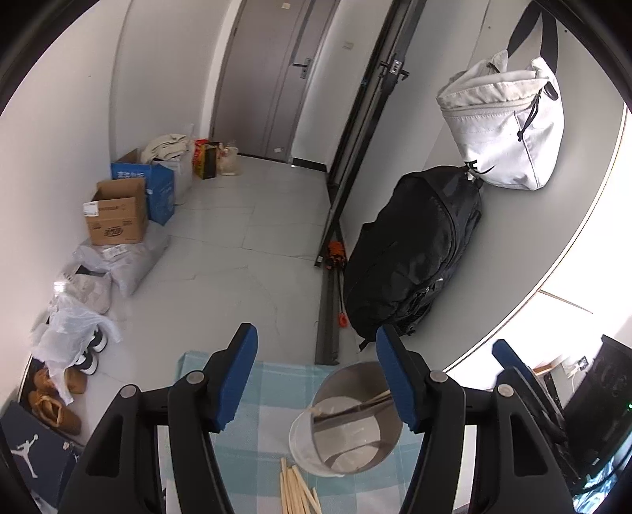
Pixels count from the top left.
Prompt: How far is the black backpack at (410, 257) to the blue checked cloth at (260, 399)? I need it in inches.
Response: My estimate is 14.6 in.

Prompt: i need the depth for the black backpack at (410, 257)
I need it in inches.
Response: The camera is 17.8 in from the black backpack at (410, 257).

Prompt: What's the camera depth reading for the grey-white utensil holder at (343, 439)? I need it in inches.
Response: 8.8 in from the camera.

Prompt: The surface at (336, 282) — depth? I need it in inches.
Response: Depth: 44.9 in.

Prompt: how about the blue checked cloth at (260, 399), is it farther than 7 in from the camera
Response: Yes

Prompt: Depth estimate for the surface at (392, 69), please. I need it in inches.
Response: I'd estimate 23.4 in.

